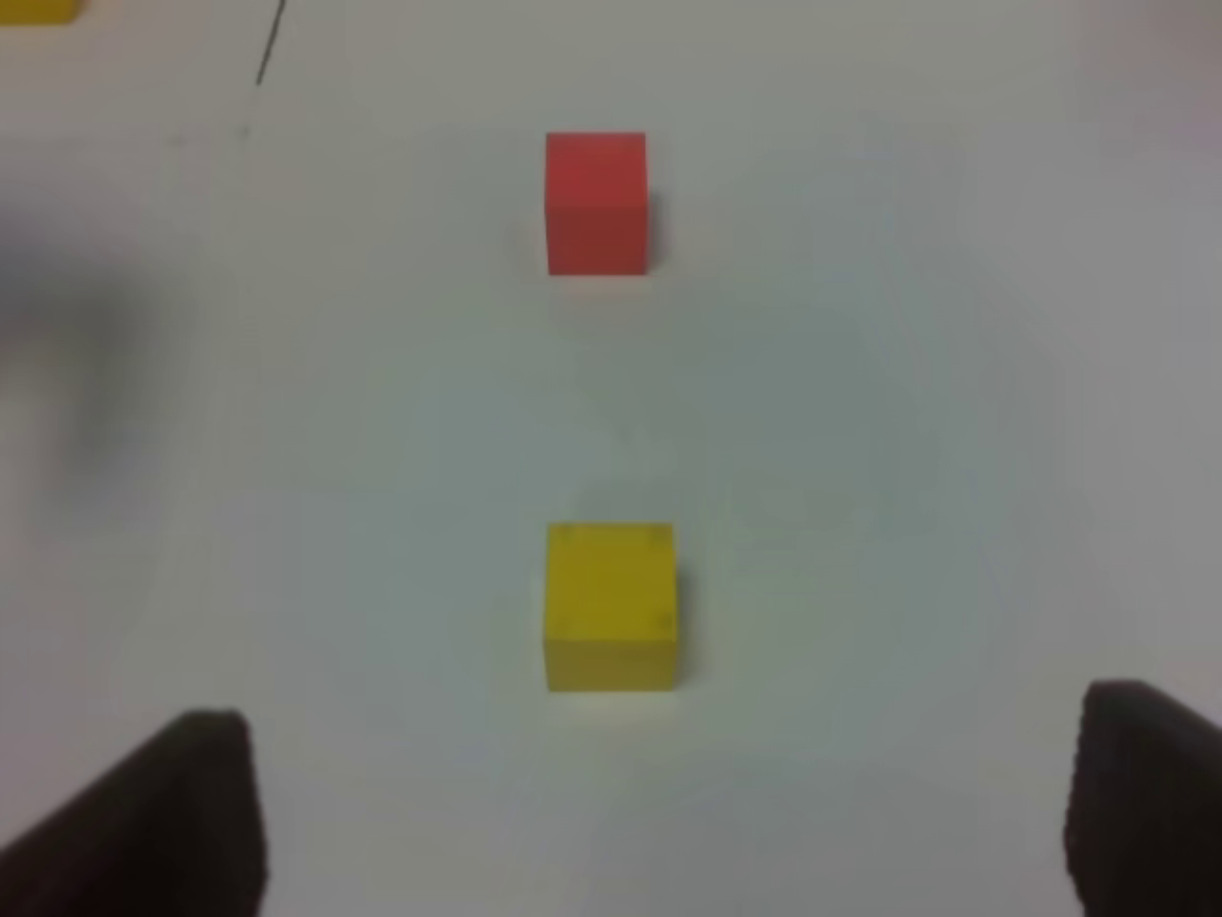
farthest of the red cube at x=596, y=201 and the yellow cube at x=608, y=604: The red cube
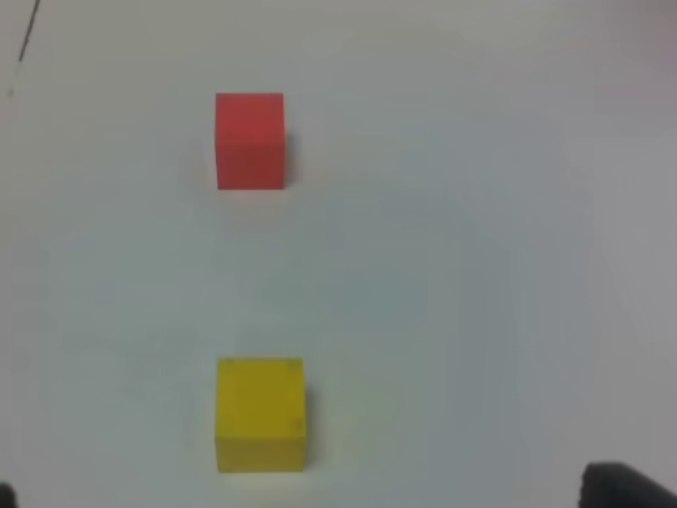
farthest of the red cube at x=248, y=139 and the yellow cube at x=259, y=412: The red cube
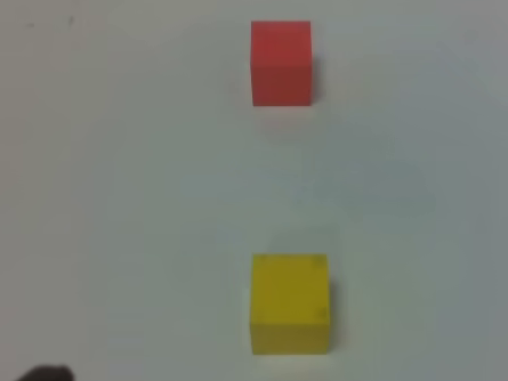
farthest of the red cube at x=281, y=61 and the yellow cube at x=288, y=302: The red cube
